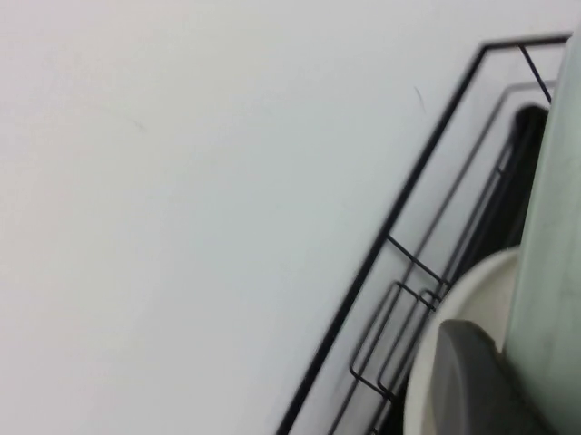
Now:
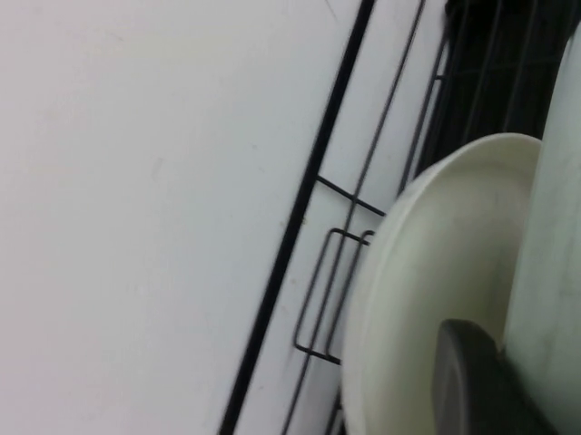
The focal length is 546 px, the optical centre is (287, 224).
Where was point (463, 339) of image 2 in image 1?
on the gripper
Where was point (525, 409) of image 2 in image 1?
on the gripper
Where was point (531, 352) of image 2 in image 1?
on the gripper
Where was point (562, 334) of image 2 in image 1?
on the gripper
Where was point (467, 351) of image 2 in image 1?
on the gripper
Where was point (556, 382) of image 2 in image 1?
on the gripper
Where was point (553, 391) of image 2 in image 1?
on the gripper
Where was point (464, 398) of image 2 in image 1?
on the gripper
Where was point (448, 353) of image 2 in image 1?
on the gripper
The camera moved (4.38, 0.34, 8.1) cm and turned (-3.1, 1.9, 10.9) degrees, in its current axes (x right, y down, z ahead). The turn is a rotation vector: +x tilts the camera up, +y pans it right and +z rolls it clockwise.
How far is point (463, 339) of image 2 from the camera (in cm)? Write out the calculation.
Same point in image 1: it moves with the camera, so can't triangulate
Estimated depth ≈ 10.0 cm
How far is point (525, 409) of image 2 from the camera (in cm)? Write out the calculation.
Same point in image 1: it moves with the camera, so can't triangulate
Estimated depth ≈ 7.8 cm
